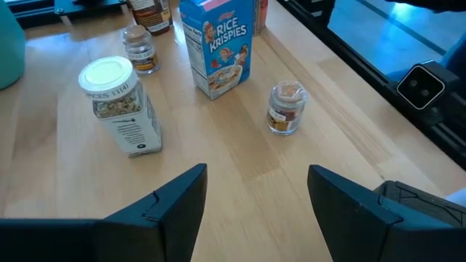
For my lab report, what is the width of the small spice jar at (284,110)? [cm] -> It's about 3.9 centimetres across.
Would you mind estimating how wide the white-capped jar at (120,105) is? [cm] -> My estimate is 4.8 centimetres.
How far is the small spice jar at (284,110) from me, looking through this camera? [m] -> Looks like 0.258 metres.
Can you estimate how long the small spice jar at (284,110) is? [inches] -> Probably 2.6 inches.
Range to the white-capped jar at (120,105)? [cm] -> It's roughly 20.6 centimetres from the lens.
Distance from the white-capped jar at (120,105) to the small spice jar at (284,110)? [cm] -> 16.3 centimetres or so.
